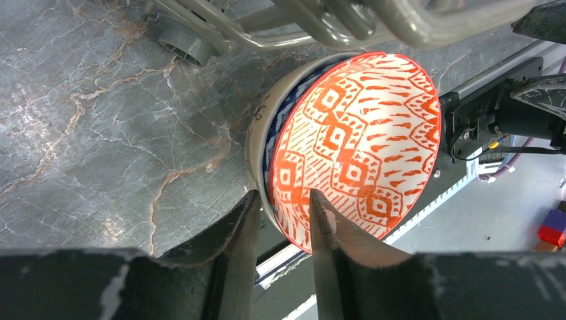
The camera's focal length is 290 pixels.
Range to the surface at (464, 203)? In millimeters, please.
around 384mm
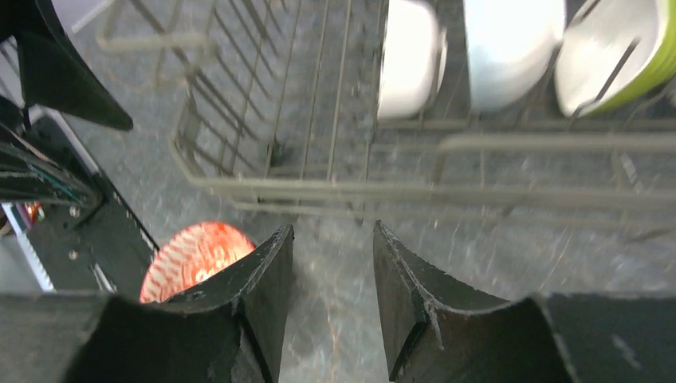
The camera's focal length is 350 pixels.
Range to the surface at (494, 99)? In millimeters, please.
around 267mm
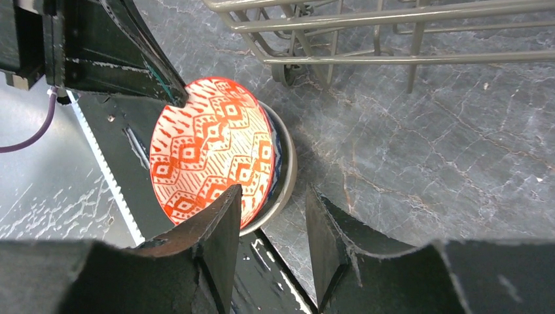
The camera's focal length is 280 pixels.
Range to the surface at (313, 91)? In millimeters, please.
around 279mm
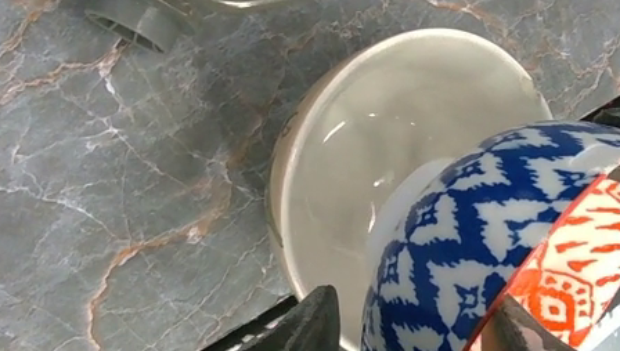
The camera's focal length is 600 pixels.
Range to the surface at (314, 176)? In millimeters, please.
around 251mm
